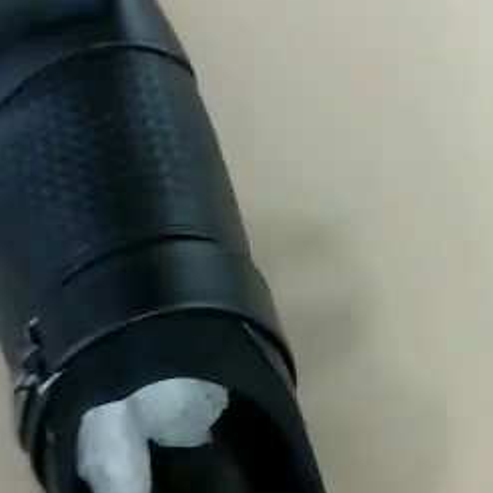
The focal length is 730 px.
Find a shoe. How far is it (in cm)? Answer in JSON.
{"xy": [123, 285], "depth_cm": 18.1}
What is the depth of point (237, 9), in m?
0.26
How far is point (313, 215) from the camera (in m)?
0.27
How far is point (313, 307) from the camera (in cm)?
26.9
